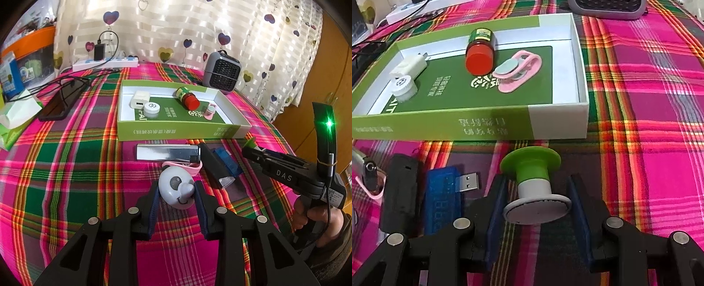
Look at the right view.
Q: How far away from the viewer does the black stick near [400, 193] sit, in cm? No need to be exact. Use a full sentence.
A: In camera coordinates, the black stick near [400, 193] has a depth of 12 cm.
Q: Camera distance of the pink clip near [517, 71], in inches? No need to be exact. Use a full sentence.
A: From where the picture was taken, the pink clip near [517, 71] is about 7 in away.
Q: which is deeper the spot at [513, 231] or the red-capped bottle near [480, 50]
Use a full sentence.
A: Comparing the spot at [513, 231] with the red-capped bottle near [480, 50], the object at greater depth is the red-capped bottle near [480, 50].
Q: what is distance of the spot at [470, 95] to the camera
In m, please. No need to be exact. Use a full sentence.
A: In this image, the depth of the spot at [470, 95] is roughly 0.20 m.
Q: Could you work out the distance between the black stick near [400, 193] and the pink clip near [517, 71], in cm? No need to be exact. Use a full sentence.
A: The black stick near [400, 193] and the pink clip near [517, 71] are 13 cm apart.
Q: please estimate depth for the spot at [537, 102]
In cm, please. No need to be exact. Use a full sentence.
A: Measured from the camera, the spot at [537, 102] is 18 cm away.
